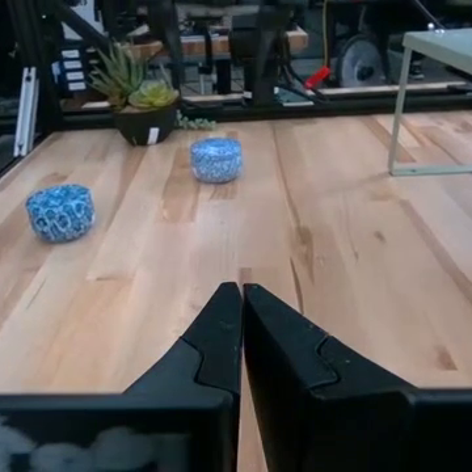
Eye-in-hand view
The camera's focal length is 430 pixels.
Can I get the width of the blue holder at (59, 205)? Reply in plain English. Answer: Close to 5.9 cm.
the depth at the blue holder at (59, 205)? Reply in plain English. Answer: That's 39.8 cm.
